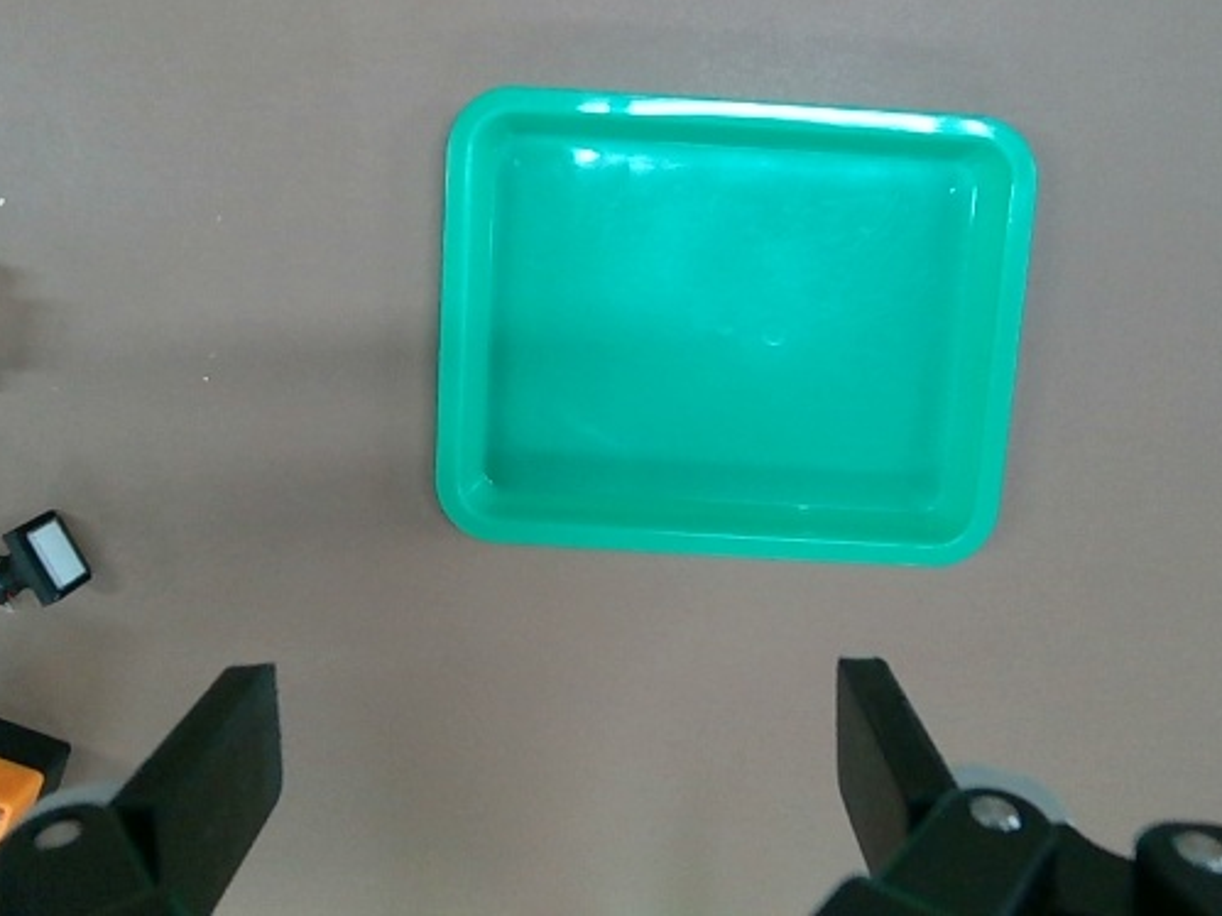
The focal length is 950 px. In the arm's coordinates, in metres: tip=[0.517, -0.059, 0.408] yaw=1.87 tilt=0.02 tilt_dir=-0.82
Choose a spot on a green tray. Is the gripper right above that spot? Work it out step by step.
Green tray: at (730, 317)
Going straight down, the gripper lands at: (611, 344)
Offset right in the picture ≈ 0.072 m
Offset up in the picture ≈ 0.016 m
Picture right, in the arm's axes = (cos(yaw), sin(yaw)) = (cos(1.87), sin(1.87)) = (-0.295, 0.956)
Picture up, in the arm's axes = (-sin(yaw), cos(yaw)) = (-0.956, -0.295)
Move = offset right × picture right + offset up × picture up = 0.072 × (-0.295, 0.956) + 0.016 × (-0.956, -0.295) = (-0.037, 0.064) m
Goal = tip + move = (0.517, -0.059) + (-0.037, 0.064) = (0.480, 0.005) m
Distance to move = √((-0.037)² + 0.064²) = 0.074 m
Lined up (within 0.02 m)? 0.074 ≥ 0.02, so no
